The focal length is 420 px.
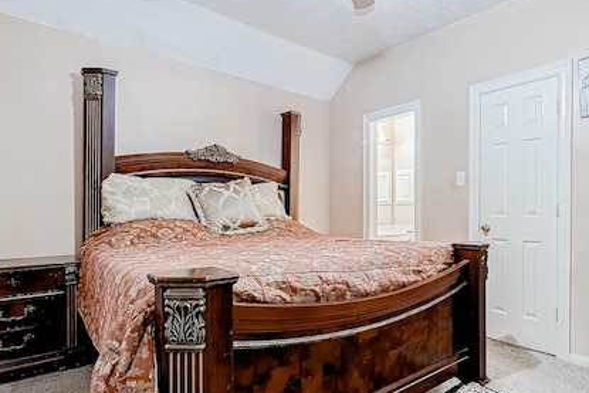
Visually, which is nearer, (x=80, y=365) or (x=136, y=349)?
(x=136, y=349)

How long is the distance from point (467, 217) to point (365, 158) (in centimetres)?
142

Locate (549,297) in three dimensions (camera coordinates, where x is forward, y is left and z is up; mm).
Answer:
(2833, -1860, -735)

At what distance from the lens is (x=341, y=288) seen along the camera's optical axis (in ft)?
5.71

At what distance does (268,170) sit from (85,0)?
1968 millimetres

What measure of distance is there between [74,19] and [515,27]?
3339 mm

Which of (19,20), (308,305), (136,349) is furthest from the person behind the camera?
(19,20)

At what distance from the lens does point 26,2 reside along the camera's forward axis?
314cm

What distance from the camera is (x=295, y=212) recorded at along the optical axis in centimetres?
438

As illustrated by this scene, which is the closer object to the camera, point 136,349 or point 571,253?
point 136,349

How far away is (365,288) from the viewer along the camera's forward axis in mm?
1827

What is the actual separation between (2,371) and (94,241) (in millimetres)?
851

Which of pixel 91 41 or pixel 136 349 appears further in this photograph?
pixel 91 41

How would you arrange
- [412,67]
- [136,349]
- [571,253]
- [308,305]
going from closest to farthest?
[136,349] < [308,305] < [571,253] < [412,67]

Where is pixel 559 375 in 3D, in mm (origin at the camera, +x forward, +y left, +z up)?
(2483, -1695, -1144)

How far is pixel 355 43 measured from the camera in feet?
13.5

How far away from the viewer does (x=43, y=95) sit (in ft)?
10.8

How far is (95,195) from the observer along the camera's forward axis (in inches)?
130

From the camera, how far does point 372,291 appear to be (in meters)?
1.86

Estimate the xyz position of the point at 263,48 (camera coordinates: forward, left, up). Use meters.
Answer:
(4.12, 0.28, 1.43)

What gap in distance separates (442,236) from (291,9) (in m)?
2.34

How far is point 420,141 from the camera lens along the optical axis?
3.83 m

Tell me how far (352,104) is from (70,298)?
3.21 m
